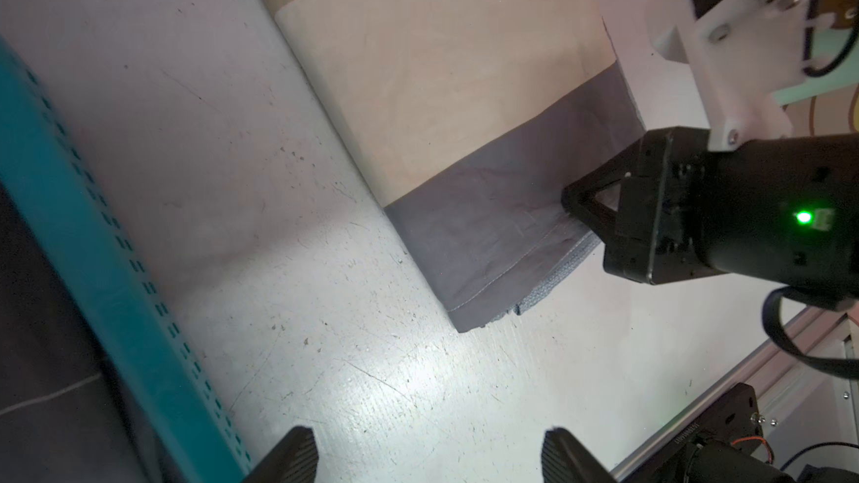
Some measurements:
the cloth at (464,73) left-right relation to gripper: right
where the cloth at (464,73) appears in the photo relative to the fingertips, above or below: above
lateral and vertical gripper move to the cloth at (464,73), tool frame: right: 0.9 in, up: 3.6 in
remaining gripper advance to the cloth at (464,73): 6.9 in
